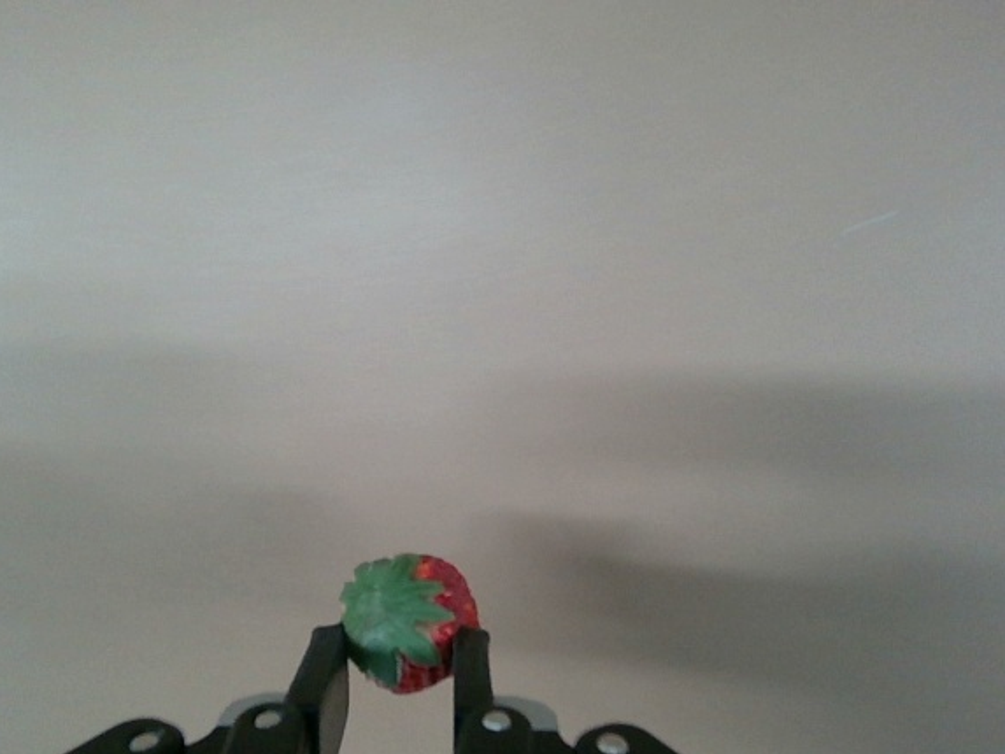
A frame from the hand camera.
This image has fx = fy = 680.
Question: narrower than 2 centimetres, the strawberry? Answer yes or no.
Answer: No.

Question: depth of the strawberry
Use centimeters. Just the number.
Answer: 15.9

